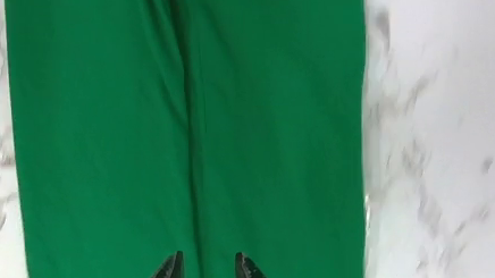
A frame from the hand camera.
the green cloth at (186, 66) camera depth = 254 mm
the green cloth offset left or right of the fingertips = 13 mm left
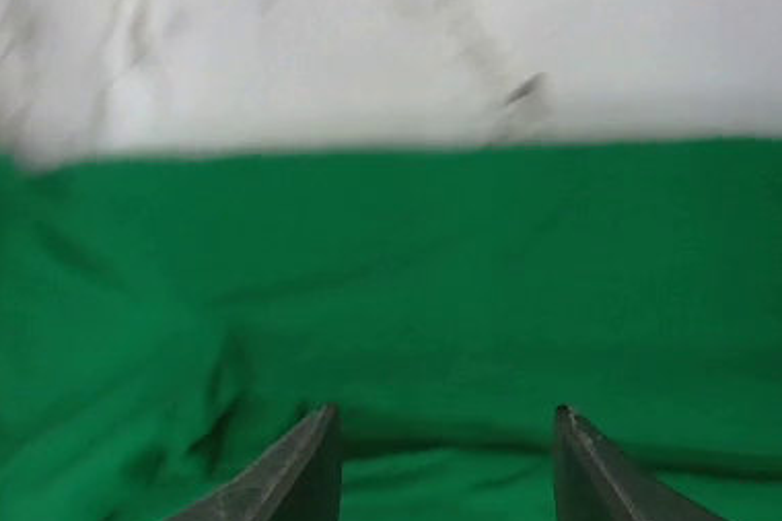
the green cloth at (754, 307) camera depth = 236 mm
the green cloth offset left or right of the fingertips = 90 mm right
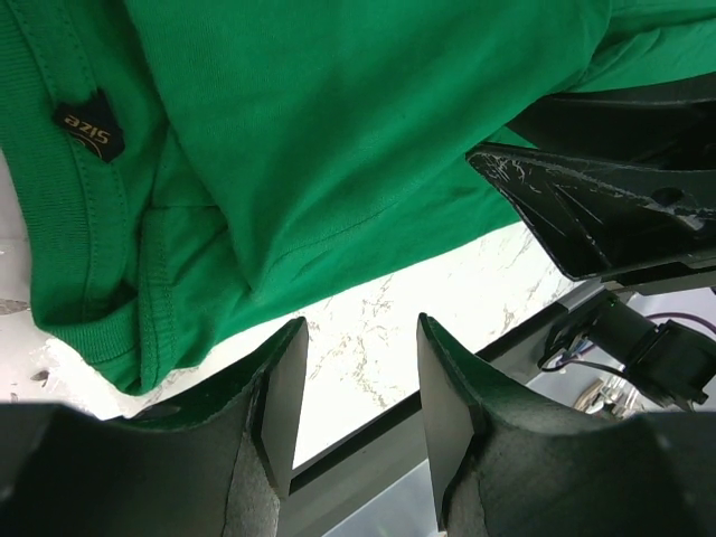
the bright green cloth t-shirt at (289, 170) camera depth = 149 mm
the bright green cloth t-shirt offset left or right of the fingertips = 24 mm left
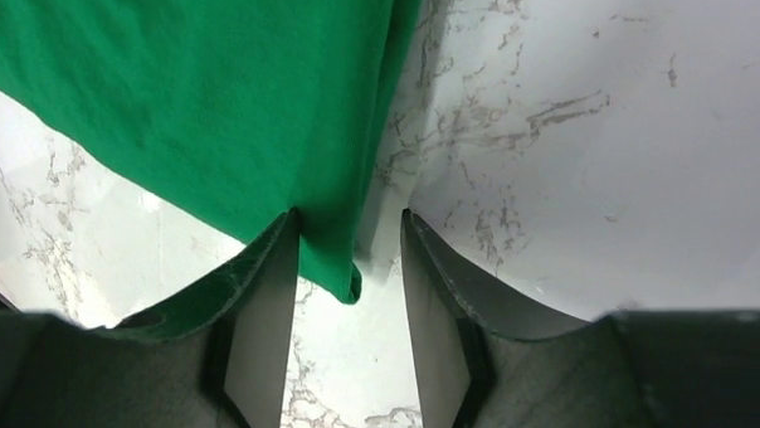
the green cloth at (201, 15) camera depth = 147 mm
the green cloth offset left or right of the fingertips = 44 mm left
